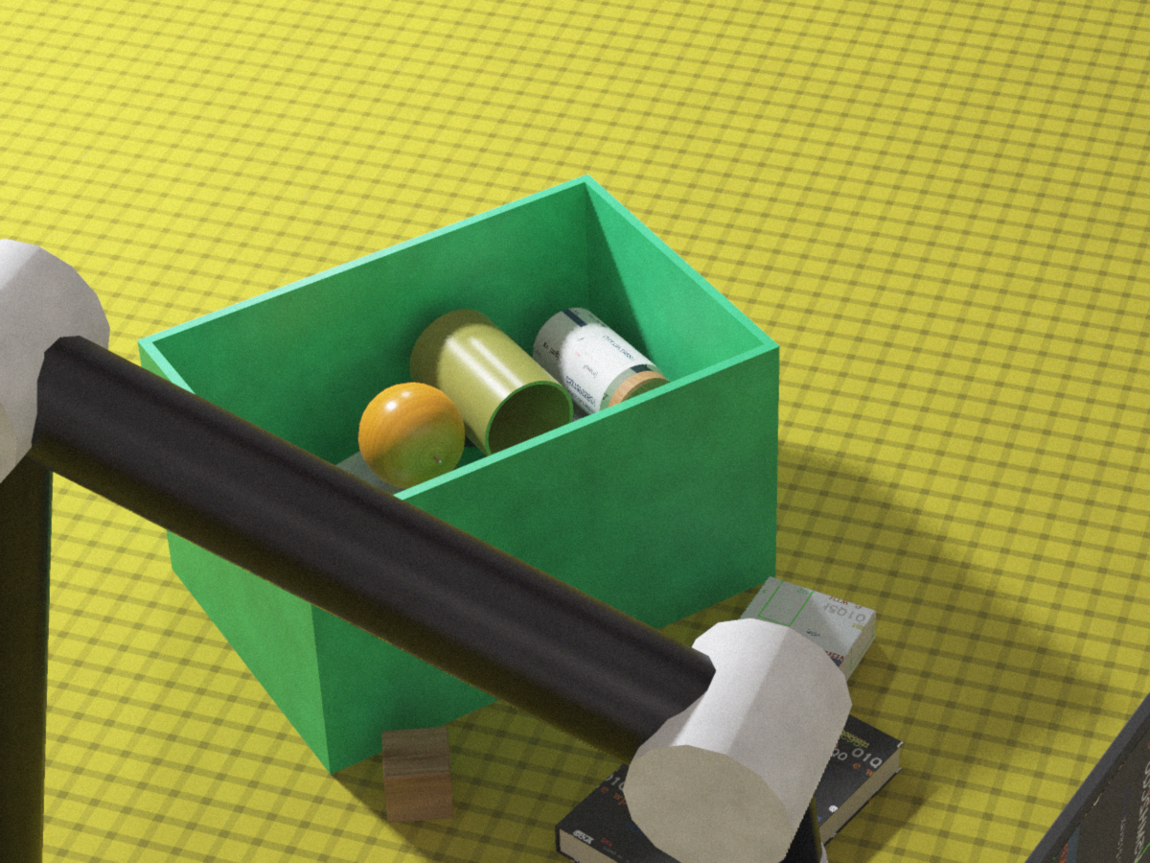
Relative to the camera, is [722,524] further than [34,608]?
Yes

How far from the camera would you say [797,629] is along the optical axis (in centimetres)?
217.4

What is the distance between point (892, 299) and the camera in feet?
8.298

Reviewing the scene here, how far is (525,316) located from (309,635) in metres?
0.398

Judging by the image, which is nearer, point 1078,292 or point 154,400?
point 154,400

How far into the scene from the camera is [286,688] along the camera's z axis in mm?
2134

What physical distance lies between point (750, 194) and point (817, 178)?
64 mm

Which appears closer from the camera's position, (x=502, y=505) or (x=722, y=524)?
(x=502, y=505)

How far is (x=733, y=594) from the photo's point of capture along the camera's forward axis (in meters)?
2.247

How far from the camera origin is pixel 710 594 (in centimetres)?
223.2

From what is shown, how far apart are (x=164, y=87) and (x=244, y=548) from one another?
1.483m

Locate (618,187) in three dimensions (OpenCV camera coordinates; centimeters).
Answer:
(3.9, -21.7, 267.0)

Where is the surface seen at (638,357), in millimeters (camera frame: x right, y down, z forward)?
(48, -56, 2245)

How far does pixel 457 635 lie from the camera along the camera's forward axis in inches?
55.00

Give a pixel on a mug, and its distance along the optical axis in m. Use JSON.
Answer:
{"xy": [489, 382], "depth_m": 2.191}

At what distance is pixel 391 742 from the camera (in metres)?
2.073

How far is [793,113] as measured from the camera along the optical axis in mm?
2755

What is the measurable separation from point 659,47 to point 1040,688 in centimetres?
91.7

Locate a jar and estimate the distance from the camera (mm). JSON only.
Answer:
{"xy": [593, 361], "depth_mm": 2246}
